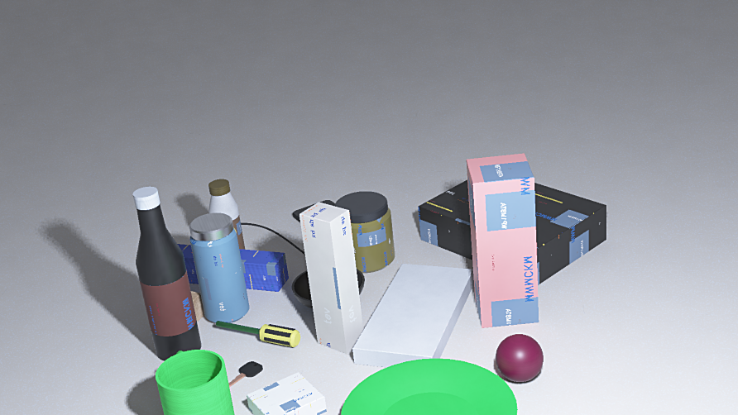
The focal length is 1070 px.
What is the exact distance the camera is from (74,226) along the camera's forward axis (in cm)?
176.2

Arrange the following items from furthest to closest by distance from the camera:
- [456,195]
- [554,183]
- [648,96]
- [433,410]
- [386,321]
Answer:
[648,96], [554,183], [456,195], [386,321], [433,410]

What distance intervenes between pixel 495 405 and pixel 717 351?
0.950ft

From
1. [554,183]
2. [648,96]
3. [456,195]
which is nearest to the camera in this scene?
[456,195]

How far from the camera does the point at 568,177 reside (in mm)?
1745

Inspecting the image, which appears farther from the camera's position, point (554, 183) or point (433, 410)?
point (554, 183)

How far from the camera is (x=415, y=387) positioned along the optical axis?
1266mm

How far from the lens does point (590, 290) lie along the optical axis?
1.432 metres

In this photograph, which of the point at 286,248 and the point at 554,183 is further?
the point at 554,183

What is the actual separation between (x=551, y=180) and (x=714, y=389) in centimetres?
58.8

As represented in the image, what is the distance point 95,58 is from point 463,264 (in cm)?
139.6

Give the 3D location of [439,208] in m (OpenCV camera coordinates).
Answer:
(0.104, 0.002, 1.563)

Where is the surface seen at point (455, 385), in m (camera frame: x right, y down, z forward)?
(0.102, 0.211, 1.259)

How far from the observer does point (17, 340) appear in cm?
146.3

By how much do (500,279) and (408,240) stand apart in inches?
11.23

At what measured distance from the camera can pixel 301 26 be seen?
2645 mm

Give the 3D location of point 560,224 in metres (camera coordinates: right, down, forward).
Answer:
(0.267, 0.024, 1.484)

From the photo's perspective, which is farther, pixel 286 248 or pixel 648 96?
pixel 648 96

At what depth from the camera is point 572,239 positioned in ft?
4.874

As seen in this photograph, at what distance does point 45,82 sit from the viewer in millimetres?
2454

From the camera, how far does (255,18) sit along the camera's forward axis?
2751mm

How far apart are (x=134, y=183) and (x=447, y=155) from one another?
557mm

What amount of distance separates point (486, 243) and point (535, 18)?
1318 millimetres
